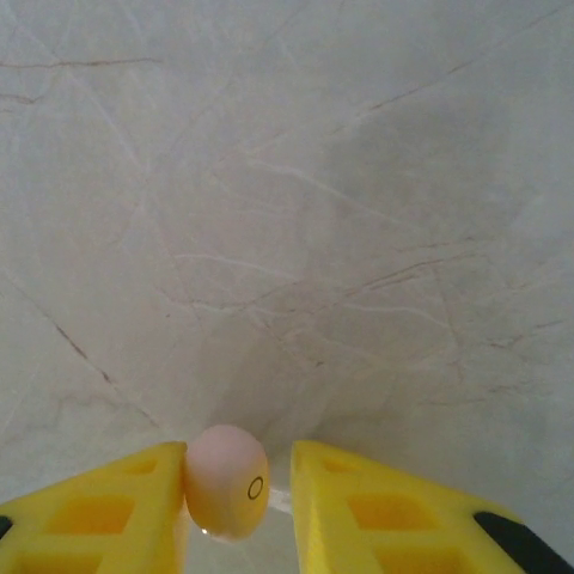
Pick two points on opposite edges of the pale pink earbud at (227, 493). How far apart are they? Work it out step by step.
Physical size: about 2.0 cm
Edge pixels: (227, 425), (227, 538)
Size in the image = 538 - 425 = 113 px
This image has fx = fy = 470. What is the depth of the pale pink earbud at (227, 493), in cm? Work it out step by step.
Depth = focal length * physical size / size in the image = 470 * 2.0 / 113 = 8.3 cm
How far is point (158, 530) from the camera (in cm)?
6.2
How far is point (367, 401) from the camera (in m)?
0.087
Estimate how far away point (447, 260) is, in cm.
7.7
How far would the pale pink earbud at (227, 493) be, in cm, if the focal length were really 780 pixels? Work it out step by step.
Depth = focal length * physical size / size in the image = 780 * 2.0 / 113 = 13.8 cm
